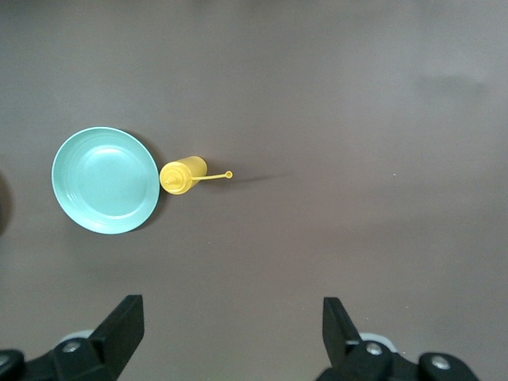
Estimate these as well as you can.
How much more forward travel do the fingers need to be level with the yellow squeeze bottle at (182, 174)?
27.8 centimetres or so.

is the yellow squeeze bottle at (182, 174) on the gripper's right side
No.

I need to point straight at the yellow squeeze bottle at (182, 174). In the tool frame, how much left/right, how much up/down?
Move the gripper 8.9 centimetres left and 5.3 centimetres up.

